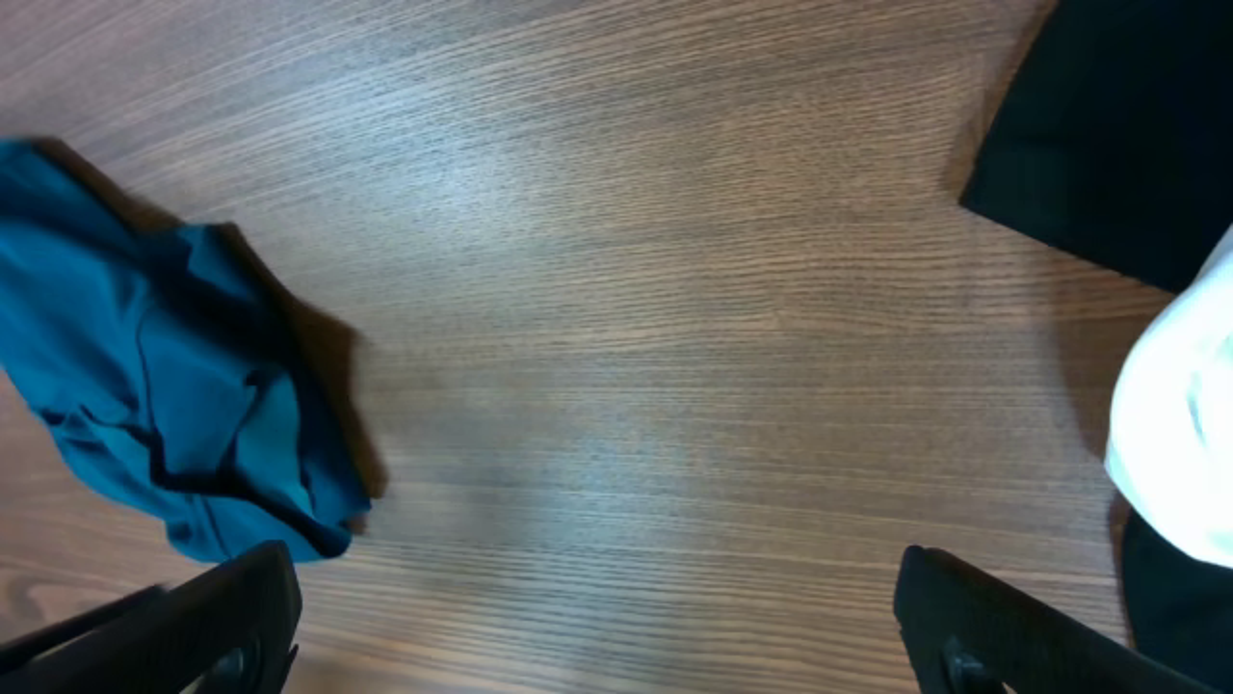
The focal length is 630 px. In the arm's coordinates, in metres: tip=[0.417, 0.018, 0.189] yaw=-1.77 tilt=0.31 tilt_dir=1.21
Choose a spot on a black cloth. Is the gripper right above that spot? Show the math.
Black cloth: pixel (1102, 176)
Spot straight below the gripper: (753, 265)
Offset right in the image ~ 0.114 m
Offset up in the image ~ 0.045 m
Image right, in the arm's axes = (cos(yaw), sin(yaw)) = (cos(-1.77), sin(-1.77)) = (-0.198, -0.980)
Image up, in the arm's axes = (-sin(yaw), cos(yaw)) = (0.980, -0.198)
Move = offset right * image right + offset up * image up = 0.114 * (-0.198, -0.980) + 0.045 * (0.980, -0.198) = (0.022, -0.121) m
Goal = tip + move = (0.417, 0.018) + (0.022, -0.121) = (0.439, -0.103) m
Length of the move = sqrt(0.022**2 + (-0.121)**2) = 0.123 m
Lined up (within 0.02 m)? 0.123 >= 0.02, so no
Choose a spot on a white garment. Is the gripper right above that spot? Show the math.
White garment: pixel (1170, 423)
Spot straight below the gripper: (753, 265)
Offset right in the image ~ 0.146 m
Offset up in the image ~ -0.033 m
Image right, in the arm's axes = (cos(yaw), sin(yaw)) = (cos(-1.77), sin(-1.77)) = (-0.198, -0.980)
Image up, in the arm's axes = (-sin(yaw), cos(yaw)) = (0.980, -0.198)
Move = offset right * image right + offset up * image up = 0.146 * (-0.198, -0.980) + (-0.033) * (0.980, -0.198) = (-0.061, -0.137) m
Goal = tip + move = (0.417, 0.018) + (-0.061, -0.137) = (0.356, -0.119) m
Length of the move = sqrt((-0.061)**2 + (-0.137)**2) = 0.150 m
Lined up (within 0.02 m)? 0.150 >= 0.02, so no
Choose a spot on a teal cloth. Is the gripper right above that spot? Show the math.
Teal cloth: pixel (168, 386)
Spot straight below the gripper: (753, 265)
Offset right in the image ~ -0.315 m
Offset up in the image ~ -0.086 m
Image right, in the arm's axes = (cos(yaw), sin(yaw)) = (cos(-1.77), sin(-1.77)) = (-0.198, -0.980)
Image up, in the arm's axes = (-sin(yaw), cos(yaw)) = (0.980, -0.198)
Move = offset right * image right + offset up * image up = -0.315 * (-0.198, -0.980) + (-0.086) * (0.980, -0.198) = (-0.022, 0.326) m
Goal = tip + move = (0.417, 0.018) + (-0.022, 0.326) = (0.395, 0.344) m
Length of the move = sqrt((-0.022)**2 + 0.326**2) = 0.327 m
Lined up (within 0.02 m)? 0.327 >= 0.02, so no
